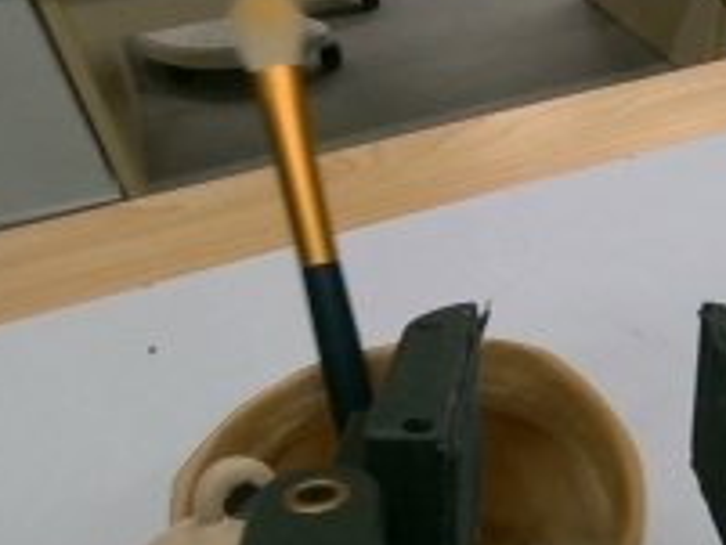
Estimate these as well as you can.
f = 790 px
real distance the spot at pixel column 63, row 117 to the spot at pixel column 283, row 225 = 104.3 centimetres
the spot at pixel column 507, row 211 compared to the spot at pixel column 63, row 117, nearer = The spot at pixel column 507, row 211
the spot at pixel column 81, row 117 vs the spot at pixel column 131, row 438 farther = The spot at pixel column 81, row 117
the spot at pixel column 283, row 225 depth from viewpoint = 35.8 centimetres
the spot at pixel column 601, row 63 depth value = 165.8 centimetres
